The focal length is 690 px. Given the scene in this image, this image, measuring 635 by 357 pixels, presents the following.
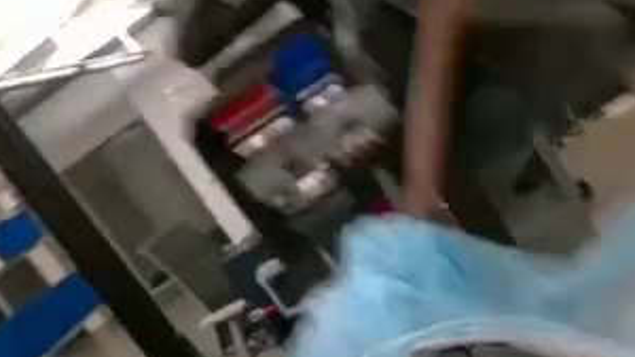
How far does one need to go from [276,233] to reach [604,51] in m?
0.113

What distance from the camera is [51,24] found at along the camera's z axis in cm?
458.0

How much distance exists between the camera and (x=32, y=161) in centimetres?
72.7

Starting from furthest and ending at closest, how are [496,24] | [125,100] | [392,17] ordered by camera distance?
[125,100] > [392,17] > [496,24]

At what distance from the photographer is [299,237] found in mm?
214

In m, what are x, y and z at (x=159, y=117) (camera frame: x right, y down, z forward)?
(-1.106, -0.424, 5.150)

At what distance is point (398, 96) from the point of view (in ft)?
0.619

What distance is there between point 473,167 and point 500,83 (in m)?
0.032

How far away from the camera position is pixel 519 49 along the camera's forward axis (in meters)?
0.156

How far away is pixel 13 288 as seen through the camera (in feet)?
13.814

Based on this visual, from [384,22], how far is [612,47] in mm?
66

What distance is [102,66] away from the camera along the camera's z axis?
5099 mm

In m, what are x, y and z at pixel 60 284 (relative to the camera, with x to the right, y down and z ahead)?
(-1.518, 0.644, 4.244)

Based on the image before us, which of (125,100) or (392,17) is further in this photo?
(125,100)

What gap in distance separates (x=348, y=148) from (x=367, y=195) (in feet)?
0.060

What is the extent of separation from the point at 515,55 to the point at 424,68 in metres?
0.028

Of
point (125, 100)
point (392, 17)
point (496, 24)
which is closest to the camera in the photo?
point (496, 24)

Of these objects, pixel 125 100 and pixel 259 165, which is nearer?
pixel 259 165

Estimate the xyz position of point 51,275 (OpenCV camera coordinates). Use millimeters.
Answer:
(-1601, 607, 4343)

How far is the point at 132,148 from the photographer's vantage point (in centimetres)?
511.1

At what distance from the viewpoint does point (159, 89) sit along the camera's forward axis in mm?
5163
